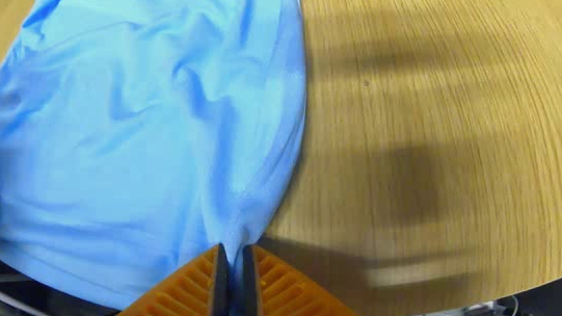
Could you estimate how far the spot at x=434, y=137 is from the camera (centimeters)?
About 16.1 cm
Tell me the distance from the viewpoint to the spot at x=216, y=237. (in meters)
About 0.154 m
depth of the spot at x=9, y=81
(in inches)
About 8.9 in
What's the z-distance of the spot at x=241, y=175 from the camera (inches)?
About 6.5 in
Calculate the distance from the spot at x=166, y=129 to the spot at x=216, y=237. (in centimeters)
About 7.7 cm
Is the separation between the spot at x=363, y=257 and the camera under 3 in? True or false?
False
